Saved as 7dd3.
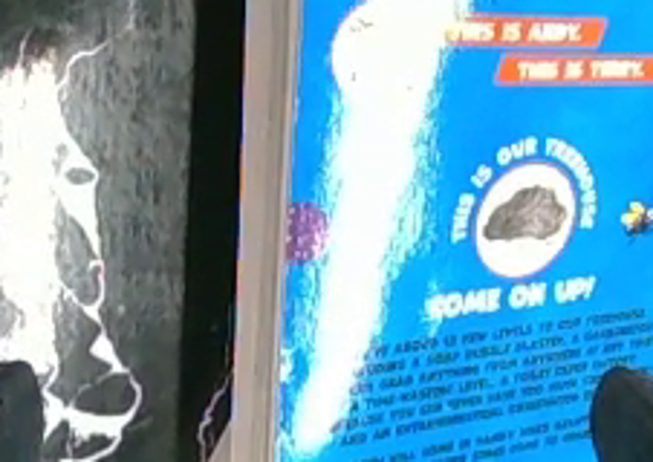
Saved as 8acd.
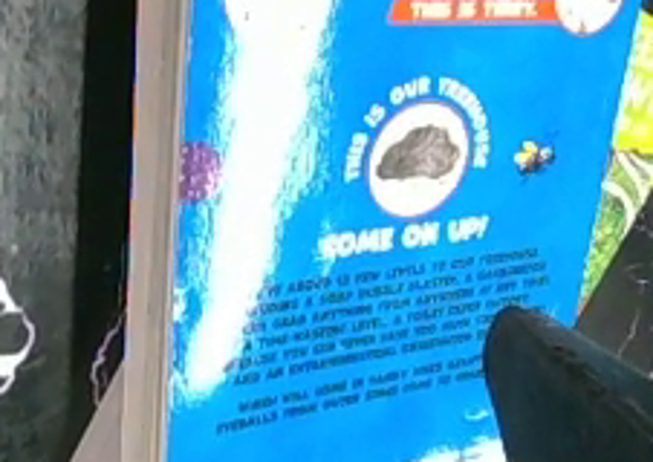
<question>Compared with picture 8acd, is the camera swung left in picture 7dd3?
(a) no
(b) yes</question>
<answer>b</answer>
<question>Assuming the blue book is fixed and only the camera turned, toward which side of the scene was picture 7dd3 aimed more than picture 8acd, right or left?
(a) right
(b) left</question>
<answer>b</answer>
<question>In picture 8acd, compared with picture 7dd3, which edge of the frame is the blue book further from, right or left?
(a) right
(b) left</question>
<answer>a</answer>
